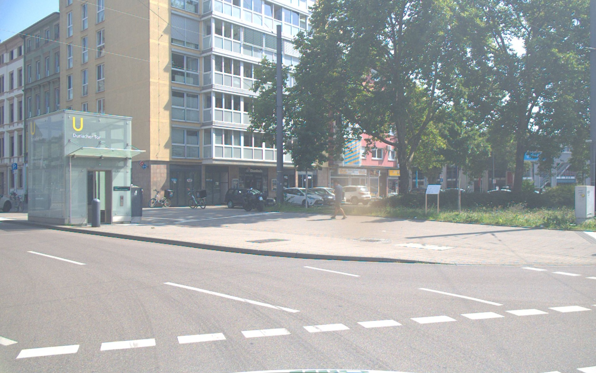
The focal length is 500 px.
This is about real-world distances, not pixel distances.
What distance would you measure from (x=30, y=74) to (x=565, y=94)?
50.3m

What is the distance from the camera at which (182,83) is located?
38.3 meters

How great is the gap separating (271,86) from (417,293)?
28999mm

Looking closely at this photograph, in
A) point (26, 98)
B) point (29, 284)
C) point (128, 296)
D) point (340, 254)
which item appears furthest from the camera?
point (26, 98)

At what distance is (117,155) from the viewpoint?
811 inches

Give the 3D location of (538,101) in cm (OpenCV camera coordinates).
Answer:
(1593, -529, 3386)

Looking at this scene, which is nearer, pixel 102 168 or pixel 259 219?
pixel 102 168

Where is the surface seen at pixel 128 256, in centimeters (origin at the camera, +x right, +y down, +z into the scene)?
(-375, 150, 1080)

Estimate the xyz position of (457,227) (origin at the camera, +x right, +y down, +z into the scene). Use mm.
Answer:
(5433, 1470, 17598)

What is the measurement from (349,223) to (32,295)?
13.5m

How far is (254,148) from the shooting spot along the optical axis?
41863 mm

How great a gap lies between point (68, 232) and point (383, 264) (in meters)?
11.6

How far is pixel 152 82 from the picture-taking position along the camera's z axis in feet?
119

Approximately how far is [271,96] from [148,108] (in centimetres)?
974

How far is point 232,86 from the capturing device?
40154mm

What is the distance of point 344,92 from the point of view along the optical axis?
3661cm

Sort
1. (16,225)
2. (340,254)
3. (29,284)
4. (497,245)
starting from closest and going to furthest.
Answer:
(29,284)
(340,254)
(497,245)
(16,225)

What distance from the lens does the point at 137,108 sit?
3731 cm

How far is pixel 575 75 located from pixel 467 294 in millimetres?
23434

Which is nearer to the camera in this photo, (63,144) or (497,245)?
(497,245)

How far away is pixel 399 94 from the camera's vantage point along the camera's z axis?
1381 inches

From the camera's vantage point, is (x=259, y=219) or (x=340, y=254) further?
(x=259, y=219)

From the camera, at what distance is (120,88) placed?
39.1 m
